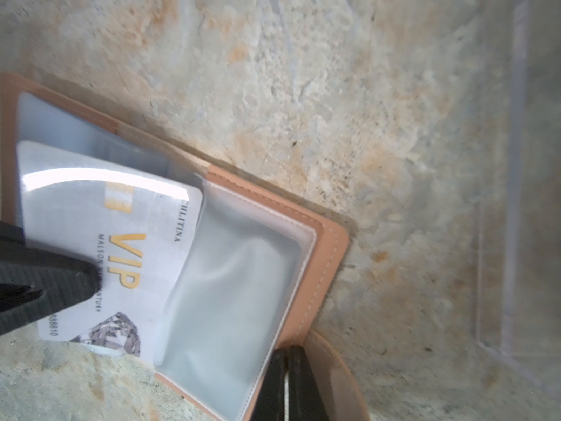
1. Checking: how far is the surface at 553,54 from my camera right now? Roughly is fine.
65 millimeters
2. Along the viewing direction, how far away is the surface at 410,159? Roughly is fine.
78 millimeters
3. Give me the range from the camera to the surface at 95,259. Roughly is fine.
99 millimeters
4. I need to know: is the surface at 425,21 over 100 millimeters from the camera? Answer yes or no.
no
